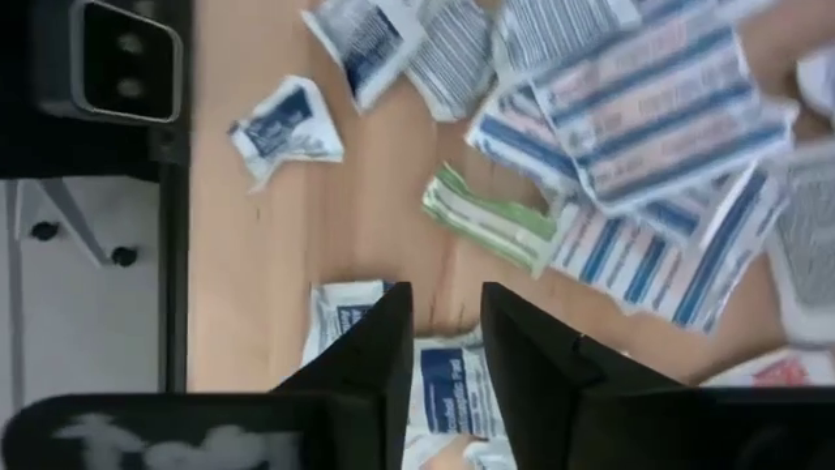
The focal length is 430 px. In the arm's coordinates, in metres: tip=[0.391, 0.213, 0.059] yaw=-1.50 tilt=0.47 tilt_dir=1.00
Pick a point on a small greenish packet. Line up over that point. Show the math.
Small greenish packet: at (517, 233)
Going straight down, the gripper lands at: (503, 267)
Error right in the image ≈ 0.006 m
Error up in the image ≈ 0.014 m
Image right, in the arm's axes = (cos(yaw), sin(yaw)) = (cos(-1.50), sin(-1.50)) = (0.071, -0.997)
Image up, in the arm's axes = (-sin(yaw), cos(yaw)) = (0.997, 0.071)
Move = error right × image right + error up × image up = 0.006 × (0.071, -0.997) + 0.014 × (0.997, 0.071) = (0.014, -0.005) m
New position = tip + move = (0.391, 0.213) + (0.014, -0.005) = (0.405, 0.208) m
Distance to move = √(0.014² + (-0.005)²) = 0.015 m
Lined up before the move (within 0.02 m)? 0.015 < 0.02, so yes
